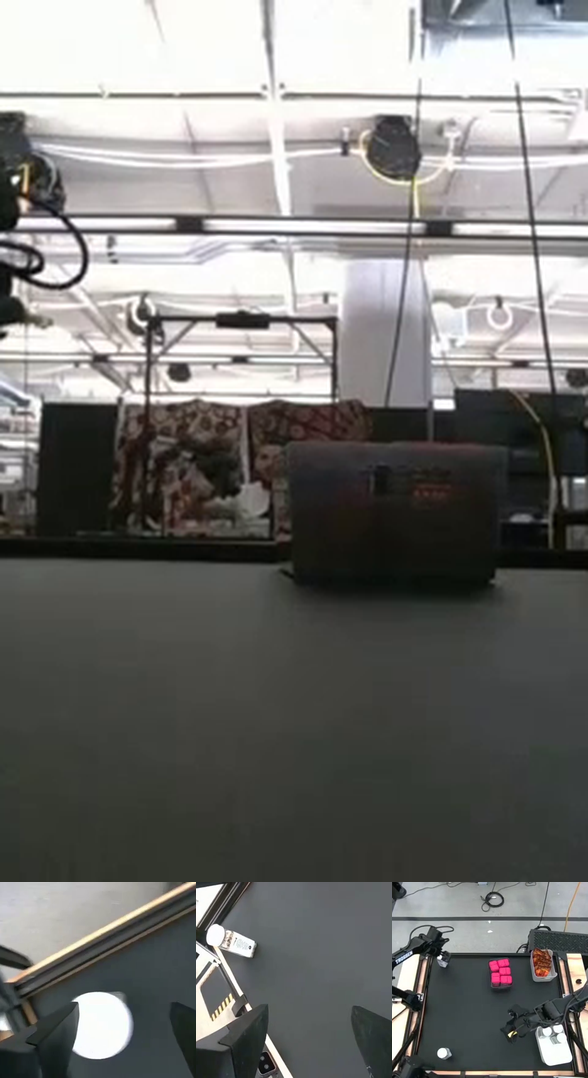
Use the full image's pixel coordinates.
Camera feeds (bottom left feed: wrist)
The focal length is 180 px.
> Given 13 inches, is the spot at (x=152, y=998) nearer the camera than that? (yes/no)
Yes
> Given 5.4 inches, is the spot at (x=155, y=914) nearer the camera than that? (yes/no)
No
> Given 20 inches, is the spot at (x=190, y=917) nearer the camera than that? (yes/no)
Yes
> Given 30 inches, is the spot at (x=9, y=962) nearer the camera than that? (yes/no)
Yes
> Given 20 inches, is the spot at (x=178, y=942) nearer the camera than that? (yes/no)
Yes
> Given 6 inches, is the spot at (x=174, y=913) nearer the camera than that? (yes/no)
No
